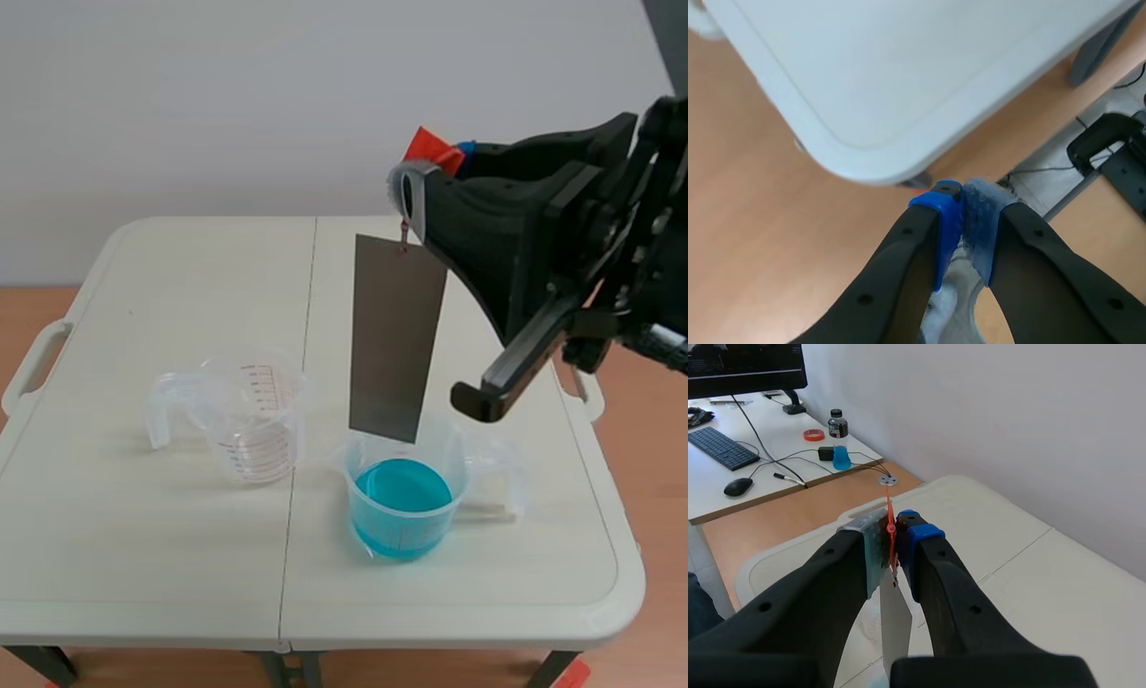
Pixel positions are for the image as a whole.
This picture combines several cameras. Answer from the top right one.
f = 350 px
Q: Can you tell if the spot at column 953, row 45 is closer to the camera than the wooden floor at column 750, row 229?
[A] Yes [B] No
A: A
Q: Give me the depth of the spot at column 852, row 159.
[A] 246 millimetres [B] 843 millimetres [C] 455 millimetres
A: A
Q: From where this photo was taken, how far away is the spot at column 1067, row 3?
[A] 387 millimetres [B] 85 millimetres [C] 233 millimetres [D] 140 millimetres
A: C
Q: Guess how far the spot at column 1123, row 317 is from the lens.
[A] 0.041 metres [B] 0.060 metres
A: B
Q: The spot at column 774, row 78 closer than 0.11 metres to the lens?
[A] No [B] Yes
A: A
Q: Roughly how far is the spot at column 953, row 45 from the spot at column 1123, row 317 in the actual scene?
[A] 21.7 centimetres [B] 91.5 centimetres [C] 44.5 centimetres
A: A
